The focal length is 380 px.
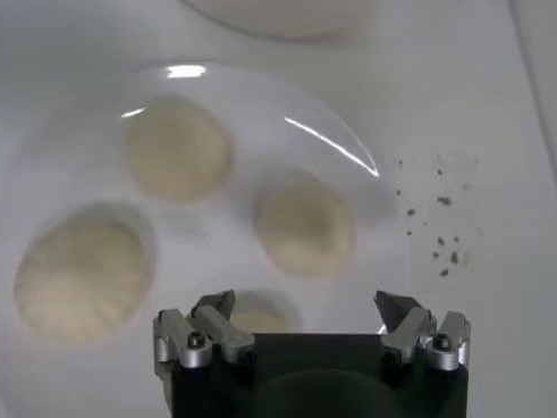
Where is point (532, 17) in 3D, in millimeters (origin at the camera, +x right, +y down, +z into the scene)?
(296, -223, 429)

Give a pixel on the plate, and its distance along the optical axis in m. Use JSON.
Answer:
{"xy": [364, 160], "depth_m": 0.333}

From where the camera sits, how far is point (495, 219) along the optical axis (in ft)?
1.200

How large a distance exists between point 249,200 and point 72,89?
6.80 inches

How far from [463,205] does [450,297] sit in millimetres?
92

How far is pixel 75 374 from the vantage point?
257 millimetres

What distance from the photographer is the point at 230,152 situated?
321 millimetres

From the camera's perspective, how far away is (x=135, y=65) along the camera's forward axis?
1.087 feet

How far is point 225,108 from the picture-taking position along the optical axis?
0.322 m

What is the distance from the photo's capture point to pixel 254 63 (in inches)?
14.02

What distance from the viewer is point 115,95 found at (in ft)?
0.970

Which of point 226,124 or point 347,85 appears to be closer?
point 226,124

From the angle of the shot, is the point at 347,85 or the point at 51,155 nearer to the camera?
the point at 51,155

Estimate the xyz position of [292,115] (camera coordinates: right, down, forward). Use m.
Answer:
(0.012, -0.082, 0.329)

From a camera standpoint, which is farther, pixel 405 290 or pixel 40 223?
pixel 405 290

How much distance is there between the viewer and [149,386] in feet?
0.878

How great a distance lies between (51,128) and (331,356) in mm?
255

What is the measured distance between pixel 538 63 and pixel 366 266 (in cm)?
32.6
